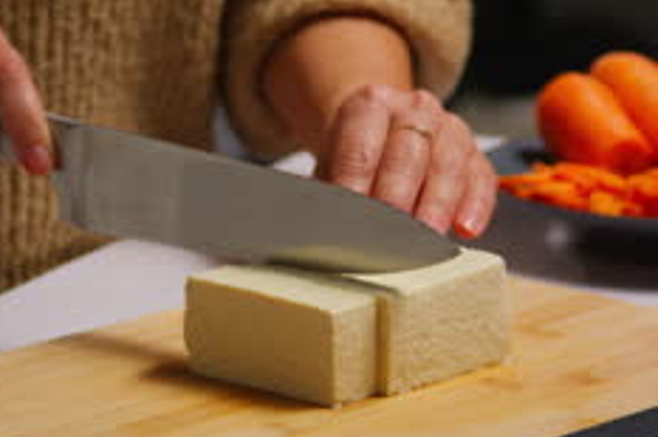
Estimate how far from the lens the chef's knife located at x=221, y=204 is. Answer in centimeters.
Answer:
143.2 centimeters.
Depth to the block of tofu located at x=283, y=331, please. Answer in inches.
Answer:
54.2 inches.
